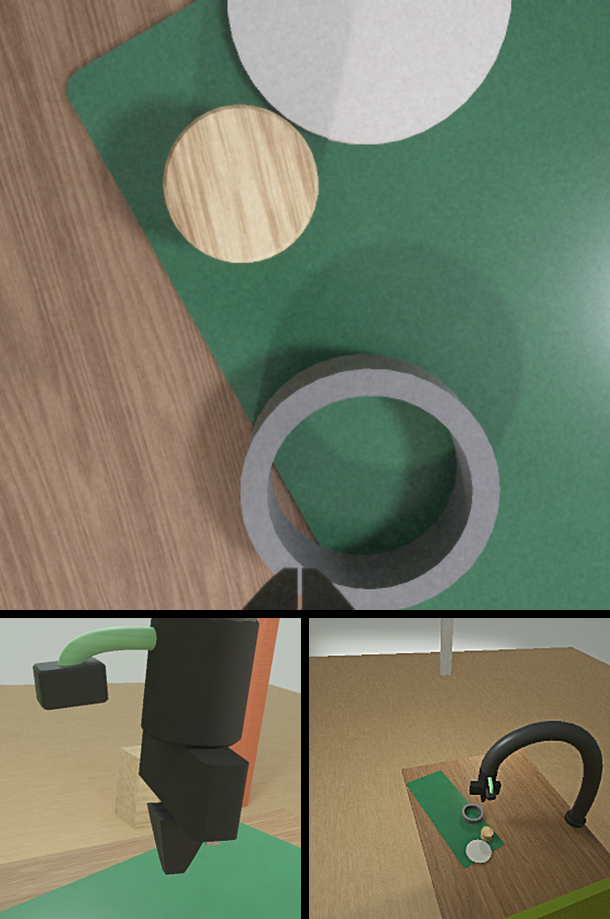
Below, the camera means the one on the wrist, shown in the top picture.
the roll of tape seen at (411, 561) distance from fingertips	12.9 centimeters.
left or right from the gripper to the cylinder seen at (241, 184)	Left.
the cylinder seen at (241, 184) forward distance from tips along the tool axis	8.5 centimeters.
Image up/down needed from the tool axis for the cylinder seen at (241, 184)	Up.
